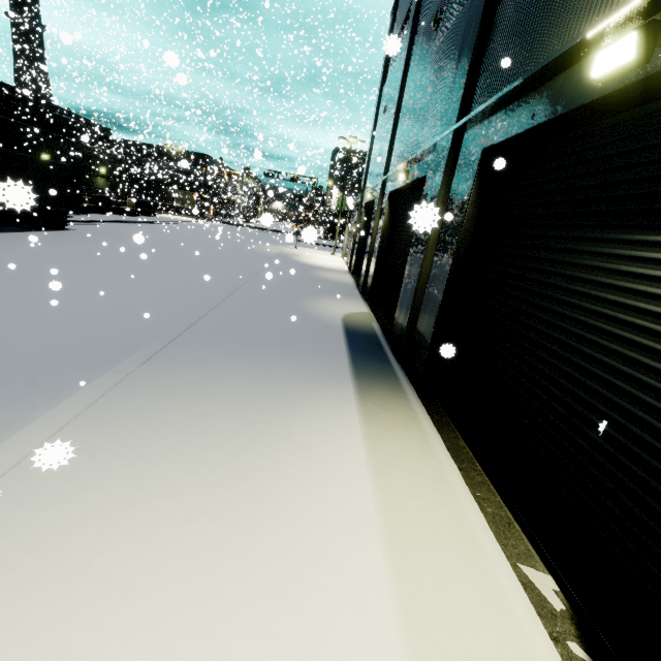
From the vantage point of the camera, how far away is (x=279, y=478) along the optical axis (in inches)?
148

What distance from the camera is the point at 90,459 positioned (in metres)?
3.59

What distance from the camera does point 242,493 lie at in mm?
3492

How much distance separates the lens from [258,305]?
1062 cm

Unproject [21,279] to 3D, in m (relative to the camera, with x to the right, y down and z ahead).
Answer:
(-9.46, -1.56, 10.11)

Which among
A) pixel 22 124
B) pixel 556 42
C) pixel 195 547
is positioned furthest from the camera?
pixel 22 124

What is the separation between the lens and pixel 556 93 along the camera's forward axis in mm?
3791

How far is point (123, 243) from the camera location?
65.4 feet

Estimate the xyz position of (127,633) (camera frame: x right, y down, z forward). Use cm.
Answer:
(-137, 205, 223)

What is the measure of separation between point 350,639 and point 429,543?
3.98 feet

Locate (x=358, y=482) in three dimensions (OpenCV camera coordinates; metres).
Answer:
(0.34, 1.80, 3.91)

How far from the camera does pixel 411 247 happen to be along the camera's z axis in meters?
8.79

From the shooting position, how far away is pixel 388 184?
43.9ft

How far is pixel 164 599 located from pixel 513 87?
6500 mm

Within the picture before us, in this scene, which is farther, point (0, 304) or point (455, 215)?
point (0, 304)

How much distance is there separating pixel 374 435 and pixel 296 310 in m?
6.53

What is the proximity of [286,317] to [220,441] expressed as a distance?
5.89 m

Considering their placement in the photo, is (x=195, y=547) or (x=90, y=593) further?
(x=195, y=547)

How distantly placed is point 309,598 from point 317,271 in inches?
719

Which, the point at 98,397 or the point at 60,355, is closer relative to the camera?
the point at 98,397

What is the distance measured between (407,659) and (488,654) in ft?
2.09

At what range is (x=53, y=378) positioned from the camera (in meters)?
5.39

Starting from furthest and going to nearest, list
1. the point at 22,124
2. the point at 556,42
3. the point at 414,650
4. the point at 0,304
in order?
1. the point at 22,124
2. the point at 0,304
3. the point at 556,42
4. the point at 414,650
